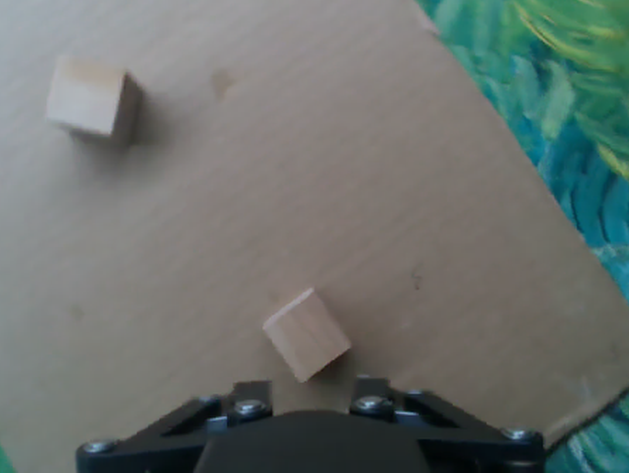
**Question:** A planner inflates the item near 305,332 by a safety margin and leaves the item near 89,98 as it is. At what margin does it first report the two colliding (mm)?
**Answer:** 107mm

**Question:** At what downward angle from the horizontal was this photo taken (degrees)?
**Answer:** 87 degrees

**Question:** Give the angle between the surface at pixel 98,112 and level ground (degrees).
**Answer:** 3 degrees

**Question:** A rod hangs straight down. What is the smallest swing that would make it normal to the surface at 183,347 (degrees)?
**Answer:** 0 degrees

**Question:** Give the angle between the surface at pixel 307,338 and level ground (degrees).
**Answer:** 6 degrees

